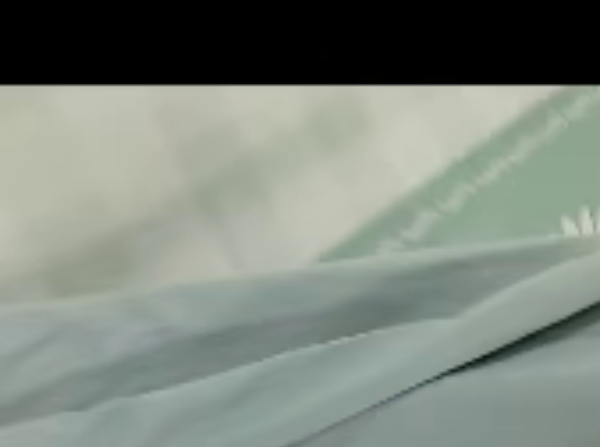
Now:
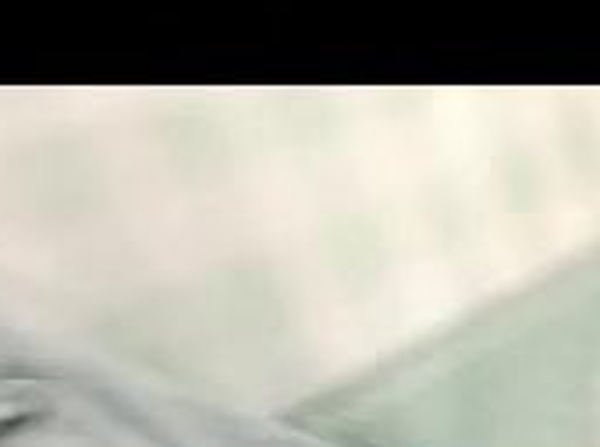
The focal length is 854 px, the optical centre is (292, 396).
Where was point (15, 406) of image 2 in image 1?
out of view
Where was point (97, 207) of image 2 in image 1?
out of view
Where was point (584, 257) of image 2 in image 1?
[510, 136]
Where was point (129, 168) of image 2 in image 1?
out of view
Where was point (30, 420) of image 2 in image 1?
out of view
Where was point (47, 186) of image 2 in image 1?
out of view
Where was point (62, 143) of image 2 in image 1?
out of view
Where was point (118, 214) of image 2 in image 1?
out of view
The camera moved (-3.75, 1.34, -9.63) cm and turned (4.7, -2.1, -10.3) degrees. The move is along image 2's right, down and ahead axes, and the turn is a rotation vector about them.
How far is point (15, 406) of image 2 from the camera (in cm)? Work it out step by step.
Match in image 1: out of view, so can't triangulate
Depth ≈ 37.4 cm
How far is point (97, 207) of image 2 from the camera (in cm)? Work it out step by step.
Match in image 1: out of view, so can't triangulate
Depth ≈ 39.3 cm
